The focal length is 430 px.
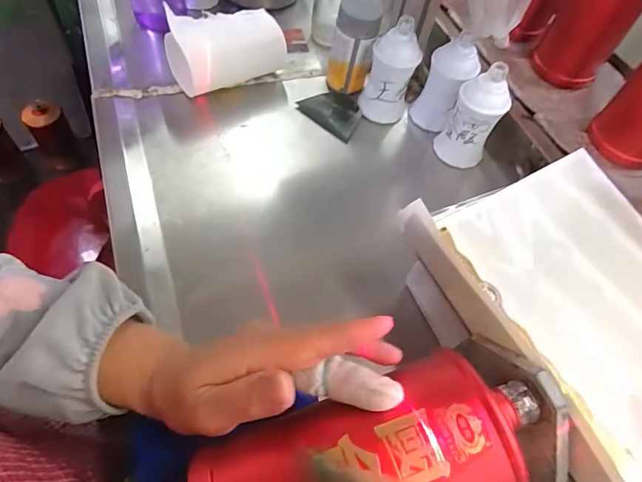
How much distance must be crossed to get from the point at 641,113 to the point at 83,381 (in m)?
0.589

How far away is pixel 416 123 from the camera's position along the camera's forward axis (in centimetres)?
55.8

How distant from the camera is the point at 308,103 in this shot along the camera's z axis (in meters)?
0.541

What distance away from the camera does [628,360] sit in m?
0.351

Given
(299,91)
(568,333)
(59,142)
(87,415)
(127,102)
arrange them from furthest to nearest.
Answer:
(59,142) → (299,91) → (127,102) → (568,333) → (87,415)

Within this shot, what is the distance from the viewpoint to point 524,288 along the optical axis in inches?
14.88

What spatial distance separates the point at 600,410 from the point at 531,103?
377 mm

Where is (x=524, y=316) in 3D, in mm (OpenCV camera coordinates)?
(174, 65, 367)

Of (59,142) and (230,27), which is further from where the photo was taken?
(59,142)

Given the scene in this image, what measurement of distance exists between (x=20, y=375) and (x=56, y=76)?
157.5cm

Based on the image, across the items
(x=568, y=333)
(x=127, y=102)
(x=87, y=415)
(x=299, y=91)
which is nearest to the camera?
(x=87, y=415)

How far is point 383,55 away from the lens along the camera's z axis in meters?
0.490

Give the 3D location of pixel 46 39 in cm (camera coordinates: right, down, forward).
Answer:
(-98.8, -72.5, 153.9)

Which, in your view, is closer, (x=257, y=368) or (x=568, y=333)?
(x=257, y=368)

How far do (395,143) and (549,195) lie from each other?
0.716 ft

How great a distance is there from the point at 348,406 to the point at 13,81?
1732 mm

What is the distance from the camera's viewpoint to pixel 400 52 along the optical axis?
477mm

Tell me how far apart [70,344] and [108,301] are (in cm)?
3.9

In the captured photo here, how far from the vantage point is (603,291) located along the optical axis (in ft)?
1.243

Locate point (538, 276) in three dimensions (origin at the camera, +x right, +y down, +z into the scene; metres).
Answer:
(0.195, 0.031, 0.383)

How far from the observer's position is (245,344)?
0.794 feet

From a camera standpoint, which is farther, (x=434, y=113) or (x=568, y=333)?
(x=434, y=113)

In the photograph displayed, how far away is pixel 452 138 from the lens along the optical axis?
50.1cm
